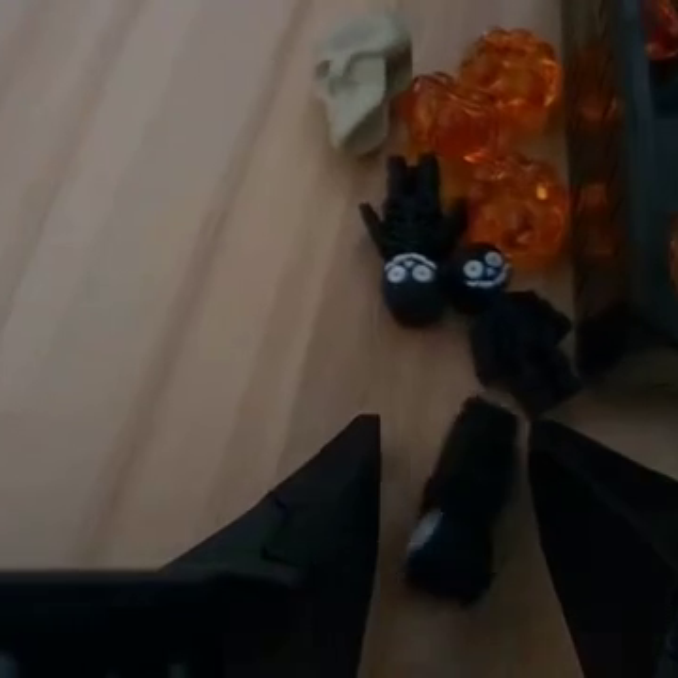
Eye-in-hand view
the small black toy trinket at (462,494) grip opening: 13 mm
viewer distance to the small black toy trinket at (462,494): 101 mm
the small black toy trinket at (462,494) major axis length: 34 mm
